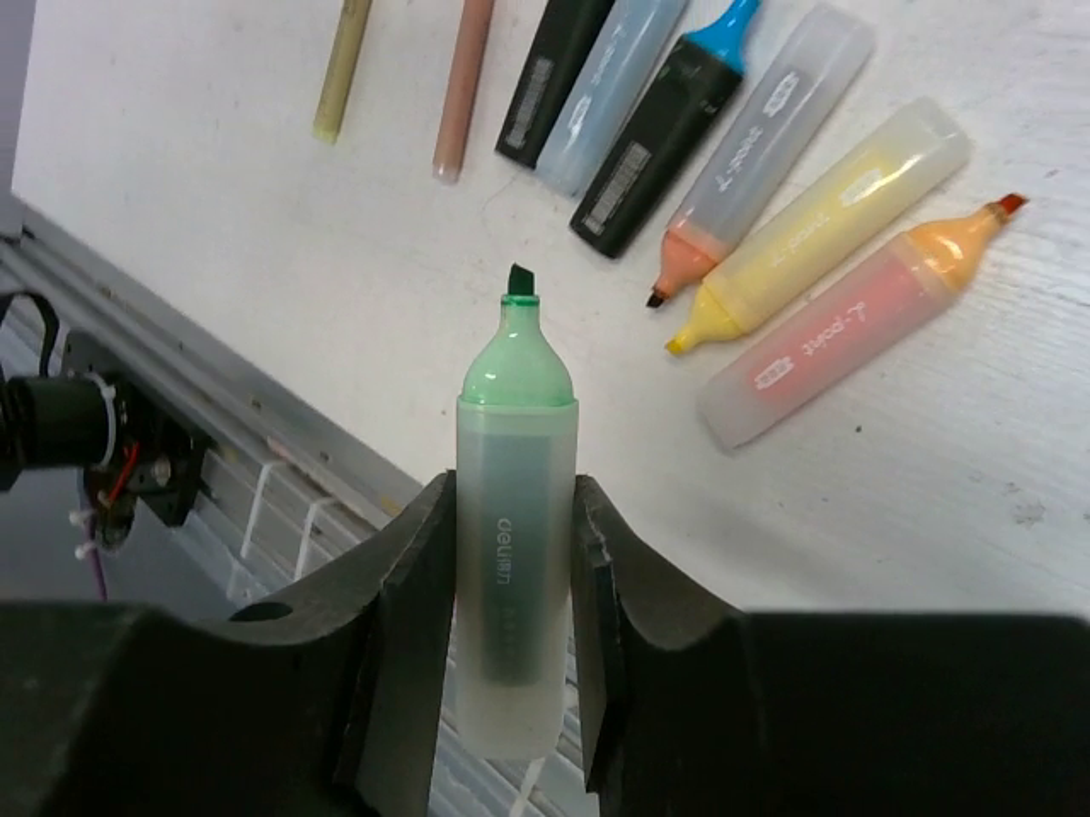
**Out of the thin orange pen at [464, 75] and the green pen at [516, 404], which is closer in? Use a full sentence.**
Checking the thin orange pen at [464, 75] against the green pen at [516, 404], the one with less depth is the green pen.

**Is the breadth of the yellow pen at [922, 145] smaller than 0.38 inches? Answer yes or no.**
No.

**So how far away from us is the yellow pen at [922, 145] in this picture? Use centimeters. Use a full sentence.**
The yellow pen at [922, 145] has a depth from the camera of 18.5 centimeters.

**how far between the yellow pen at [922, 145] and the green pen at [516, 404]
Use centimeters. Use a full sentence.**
In the real scene, the yellow pen at [922, 145] and the green pen at [516, 404] are separated by 14.6 centimeters, point to point.

